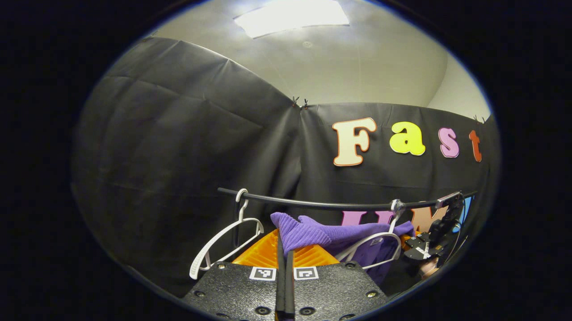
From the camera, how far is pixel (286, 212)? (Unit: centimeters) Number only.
84.0
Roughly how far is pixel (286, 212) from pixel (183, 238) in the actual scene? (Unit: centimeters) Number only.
62.0
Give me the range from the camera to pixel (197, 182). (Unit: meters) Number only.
0.434
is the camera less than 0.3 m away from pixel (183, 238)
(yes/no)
no
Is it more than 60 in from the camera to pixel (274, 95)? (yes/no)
no
